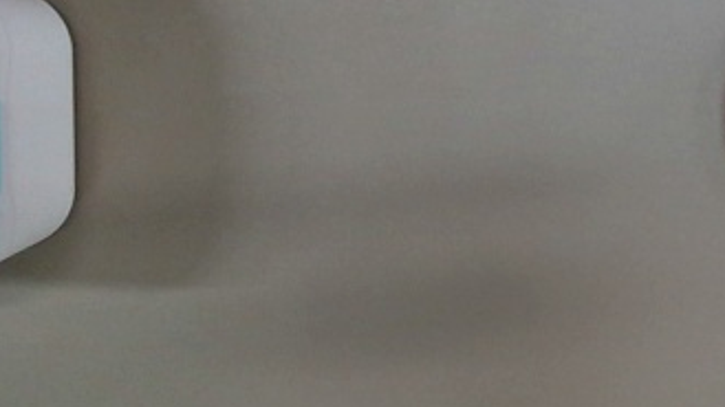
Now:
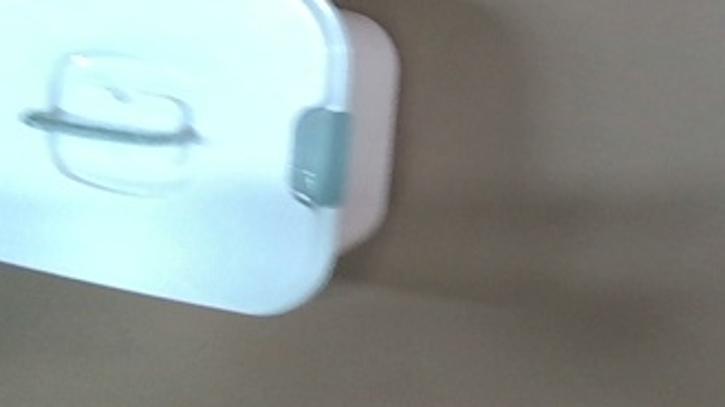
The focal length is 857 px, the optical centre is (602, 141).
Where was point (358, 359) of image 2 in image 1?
[60, 365]
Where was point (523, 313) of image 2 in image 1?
[240, 293]
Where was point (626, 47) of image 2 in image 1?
[321, 9]
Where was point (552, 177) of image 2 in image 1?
[255, 149]
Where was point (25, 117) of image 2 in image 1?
out of view
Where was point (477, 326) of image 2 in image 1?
[191, 313]
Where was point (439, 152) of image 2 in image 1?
[129, 134]
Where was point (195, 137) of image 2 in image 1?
out of view
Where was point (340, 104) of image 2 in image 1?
out of view
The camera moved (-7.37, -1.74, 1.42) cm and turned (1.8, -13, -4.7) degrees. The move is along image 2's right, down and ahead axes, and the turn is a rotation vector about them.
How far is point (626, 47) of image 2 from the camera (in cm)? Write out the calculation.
Match in image 1: (321, 9)
Lens distortion: small
With the camera's turn undone = (321, 9) rotated by (-1.8, 13, 4.7) degrees = (535, 28)
Shift in x = 535 - 626 = -91 px
Pixels from centre = 535 - 602 = -67 px
Depth = (focal length * move right - pixels from centre * move ahead) / shift = (857 * (-7.37) - (-67) * 1.42) / (-91) = (-6316.09 - (-95.14)) / (-91) = -6220.95 / (-91) = 68.4 cm
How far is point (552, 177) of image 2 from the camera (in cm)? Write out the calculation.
Match in image 1: (255, 149)
Lens distortion: small
With the camera's turn undone = (255, 149) rotated by (-1.8, 13, 4.7) degrees = (465, 156)
Shift in x = 465 - 552 = -87 px
Pixels from centre = 465 - 602 = -137 px
Depth = (focal length * move right - pixels from centre * move ahead) / shift = (857 * (-7.37) - (-137) * 1.42) / (-87) = (-6316.09 - (-194.54)) / (-87) = -6121.55 / (-87) = 70.4 cm
